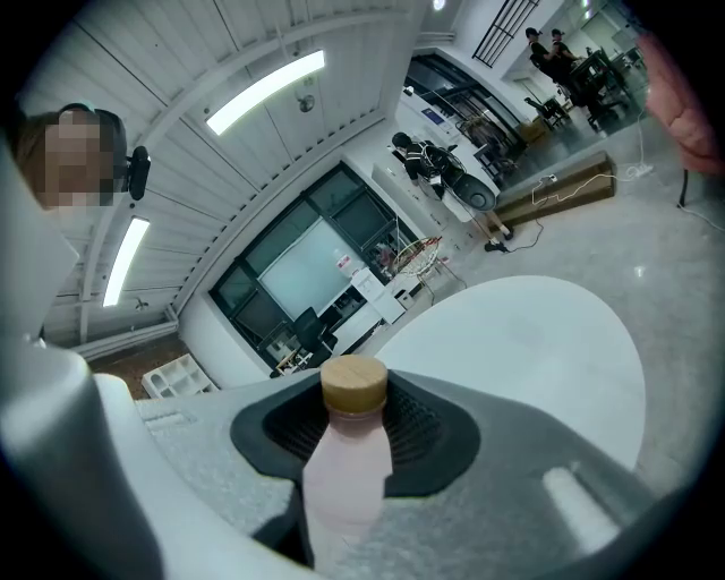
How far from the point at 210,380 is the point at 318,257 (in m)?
3.034

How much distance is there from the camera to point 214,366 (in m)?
2.485

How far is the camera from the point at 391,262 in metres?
2.916

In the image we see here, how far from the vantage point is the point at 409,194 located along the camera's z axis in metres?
2.075

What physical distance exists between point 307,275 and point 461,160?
3.059 metres

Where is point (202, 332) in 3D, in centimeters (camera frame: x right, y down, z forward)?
(-291.6, 86.7, 246.3)

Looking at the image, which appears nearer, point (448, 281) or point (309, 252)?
point (448, 281)

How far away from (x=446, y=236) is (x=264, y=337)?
135.70 inches

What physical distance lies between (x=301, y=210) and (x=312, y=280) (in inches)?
50.07

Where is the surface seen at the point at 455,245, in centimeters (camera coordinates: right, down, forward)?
(131.7, -55.5, 213.5)

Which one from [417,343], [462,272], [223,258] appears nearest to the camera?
[417,343]

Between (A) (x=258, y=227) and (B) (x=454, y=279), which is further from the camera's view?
(A) (x=258, y=227)

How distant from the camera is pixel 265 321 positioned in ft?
9.385

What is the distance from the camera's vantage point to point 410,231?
9.223 ft

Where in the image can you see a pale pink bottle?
(343, 465)

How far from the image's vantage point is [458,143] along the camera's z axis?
246.7 cm

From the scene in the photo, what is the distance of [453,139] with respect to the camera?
2464mm

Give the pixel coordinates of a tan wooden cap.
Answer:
[354, 385]

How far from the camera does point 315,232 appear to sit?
282.4 cm
